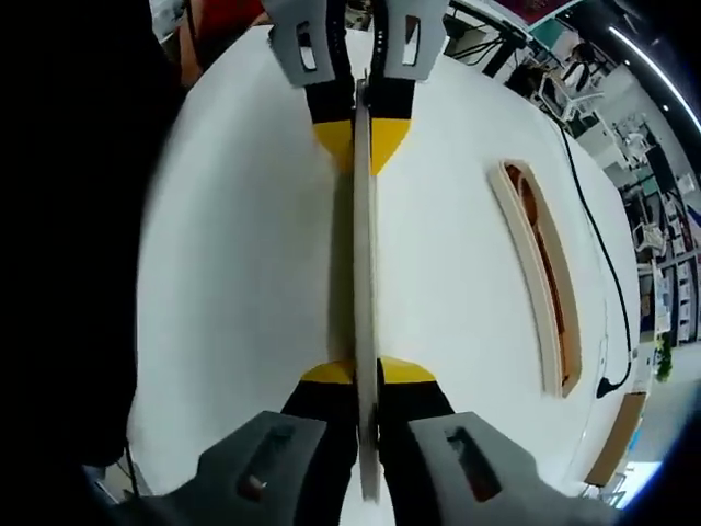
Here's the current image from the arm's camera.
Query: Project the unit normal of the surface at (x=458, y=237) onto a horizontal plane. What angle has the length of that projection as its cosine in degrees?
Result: 90°.
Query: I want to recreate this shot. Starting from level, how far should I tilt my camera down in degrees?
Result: 74°.
